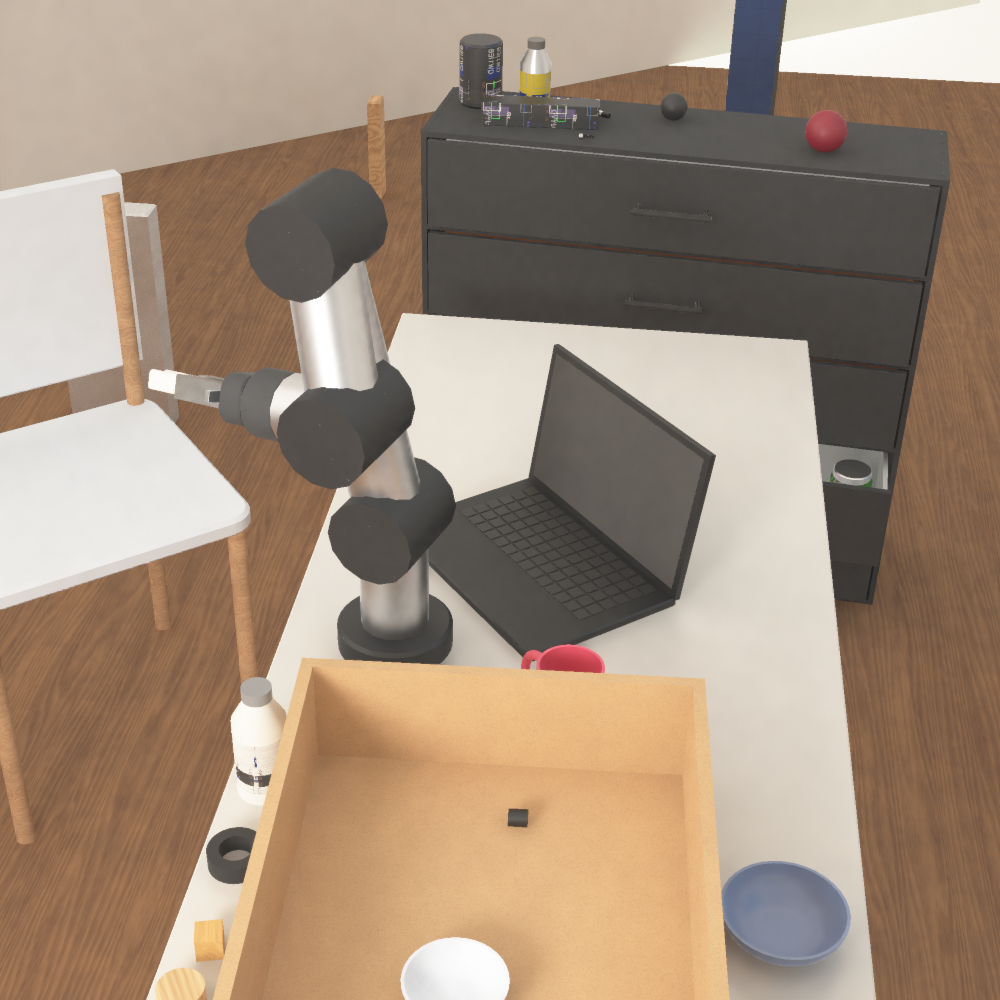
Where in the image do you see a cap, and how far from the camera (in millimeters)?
(517, 817), 1537 millimeters

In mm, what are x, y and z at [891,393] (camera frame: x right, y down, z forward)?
(661, -180, 2671)

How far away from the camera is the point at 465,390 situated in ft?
7.483

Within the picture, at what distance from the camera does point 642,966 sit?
1.406 metres

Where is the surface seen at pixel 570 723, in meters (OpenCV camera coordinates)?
(0.071, 0.224, 1.584)

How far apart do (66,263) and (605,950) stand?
1.449m

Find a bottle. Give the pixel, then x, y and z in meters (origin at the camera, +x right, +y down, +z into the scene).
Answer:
[256, 738], at (-0.234, 0.229, 1.521)

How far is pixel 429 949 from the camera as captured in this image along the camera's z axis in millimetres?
1387

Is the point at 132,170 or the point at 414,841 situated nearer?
the point at 414,841

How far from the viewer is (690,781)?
1519mm

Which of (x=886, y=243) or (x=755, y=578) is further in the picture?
(x=886, y=243)

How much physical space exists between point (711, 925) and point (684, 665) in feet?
1.638

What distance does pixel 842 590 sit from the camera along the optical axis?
2.903 meters

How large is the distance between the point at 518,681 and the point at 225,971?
17.15 inches

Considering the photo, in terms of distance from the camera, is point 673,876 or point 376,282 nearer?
point 673,876

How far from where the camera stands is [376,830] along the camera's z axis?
1.540 meters

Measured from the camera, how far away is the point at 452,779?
160.1 cm

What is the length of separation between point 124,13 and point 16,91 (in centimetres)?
37.0

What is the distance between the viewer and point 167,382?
171.0 centimetres
